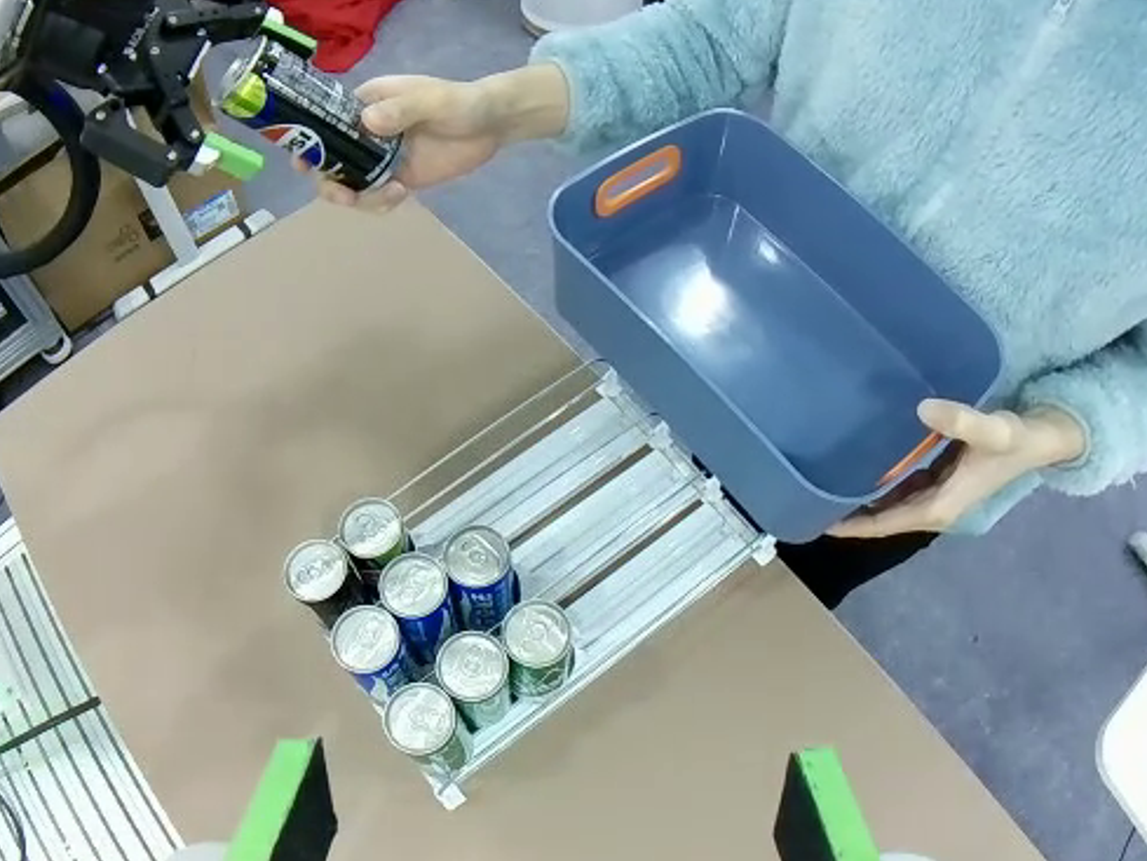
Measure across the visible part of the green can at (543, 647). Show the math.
Actual size ≈ 4.9 cm
Edge pixels: (507, 655), (574, 642)
Size in the image = √((574 − 507)² + (655 − 642)²) = 68 px
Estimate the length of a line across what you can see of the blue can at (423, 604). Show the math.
Actual size ≈ 4.1 cm
Edge pixels: (397, 620), (446, 592)
Size in the image = √((446 − 397)² + (620 − 592)²) = 56 px
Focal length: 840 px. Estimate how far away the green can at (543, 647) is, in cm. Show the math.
Depth = focal length × actual size / size in the image = 840 × 4.9 / 68 = 60.5 cm
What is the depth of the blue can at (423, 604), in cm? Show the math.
Depth = focal length × actual size / size in the image = 840 × 4.1 / 56 = 61.5 cm
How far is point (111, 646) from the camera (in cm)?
74.9
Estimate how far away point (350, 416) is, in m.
0.844
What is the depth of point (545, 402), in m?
0.847
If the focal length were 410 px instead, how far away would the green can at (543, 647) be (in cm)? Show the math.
Depth = focal length × actual size / size in the image = 410 × 4.9 / 68 = 29.5 cm
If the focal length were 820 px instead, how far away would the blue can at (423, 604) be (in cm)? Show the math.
Depth = focal length × actual size / size in the image = 820 × 4.1 / 56 = 60.0 cm
